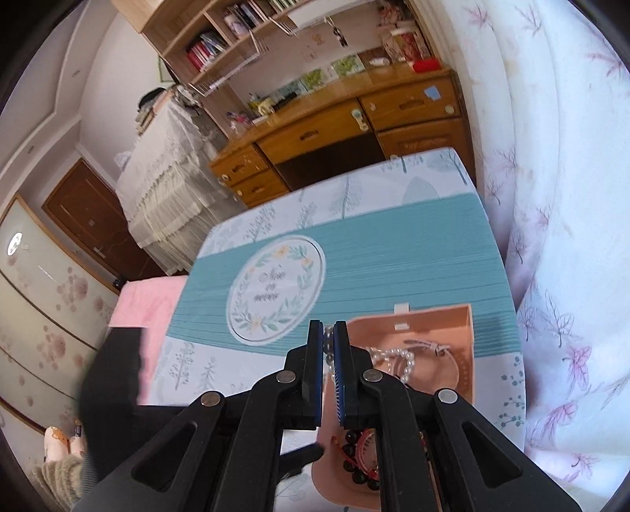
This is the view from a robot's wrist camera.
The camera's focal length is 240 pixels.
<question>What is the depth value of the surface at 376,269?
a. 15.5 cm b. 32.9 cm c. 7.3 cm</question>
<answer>b</answer>
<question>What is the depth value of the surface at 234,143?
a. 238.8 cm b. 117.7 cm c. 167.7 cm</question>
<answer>b</answer>
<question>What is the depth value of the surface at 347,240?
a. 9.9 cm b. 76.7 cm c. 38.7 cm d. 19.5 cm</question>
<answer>c</answer>
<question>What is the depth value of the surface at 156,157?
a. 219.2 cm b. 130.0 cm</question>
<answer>b</answer>
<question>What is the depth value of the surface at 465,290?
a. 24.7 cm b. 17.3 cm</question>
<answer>a</answer>
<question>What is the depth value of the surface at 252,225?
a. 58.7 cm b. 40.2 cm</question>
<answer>a</answer>
